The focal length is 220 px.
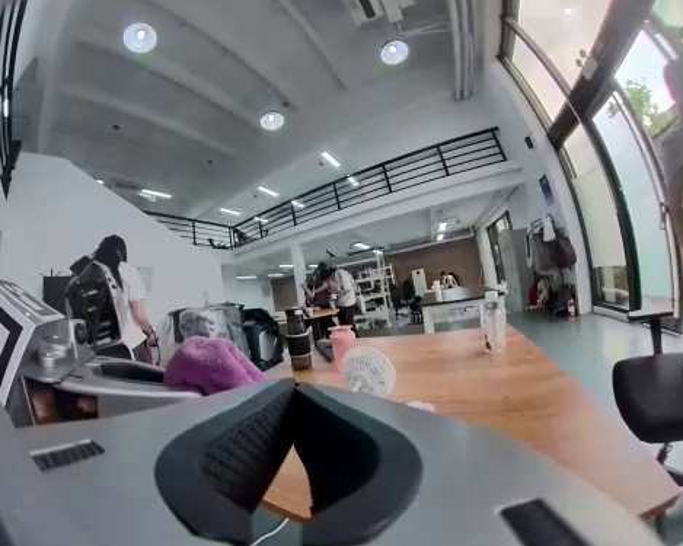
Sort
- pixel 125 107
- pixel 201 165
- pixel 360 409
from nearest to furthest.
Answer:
pixel 360 409 < pixel 125 107 < pixel 201 165

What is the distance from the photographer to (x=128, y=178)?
13.401 ft

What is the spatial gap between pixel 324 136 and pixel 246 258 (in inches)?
150.69

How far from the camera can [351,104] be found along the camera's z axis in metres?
4.395

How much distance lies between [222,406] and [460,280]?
6896 mm

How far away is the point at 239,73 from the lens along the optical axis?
3167 mm

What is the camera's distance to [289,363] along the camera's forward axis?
0.907 m

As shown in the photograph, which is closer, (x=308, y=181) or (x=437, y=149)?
(x=437, y=149)

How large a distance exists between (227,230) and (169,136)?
124.47 inches

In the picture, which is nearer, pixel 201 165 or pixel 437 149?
pixel 437 149

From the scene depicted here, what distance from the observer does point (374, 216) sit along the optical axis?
4651 millimetres

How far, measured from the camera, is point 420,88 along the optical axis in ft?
13.107

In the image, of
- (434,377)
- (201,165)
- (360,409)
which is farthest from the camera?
(201,165)

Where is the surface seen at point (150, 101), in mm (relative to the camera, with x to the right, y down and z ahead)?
(-3681, -3615, 2707)

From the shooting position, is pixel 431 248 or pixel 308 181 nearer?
pixel 308 181

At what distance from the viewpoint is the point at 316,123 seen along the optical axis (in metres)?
4.642

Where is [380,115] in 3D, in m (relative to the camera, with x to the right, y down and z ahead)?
(1.021, -3.544, 4.452)

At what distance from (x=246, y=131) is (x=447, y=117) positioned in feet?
15.404

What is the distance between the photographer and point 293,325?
83.6 centimetres

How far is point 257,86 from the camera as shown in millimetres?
3593

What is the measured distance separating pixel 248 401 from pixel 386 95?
5.866m

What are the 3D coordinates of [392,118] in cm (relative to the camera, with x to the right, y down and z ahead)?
(129.9, -352.0, 452.8)

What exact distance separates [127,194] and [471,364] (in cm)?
781.1
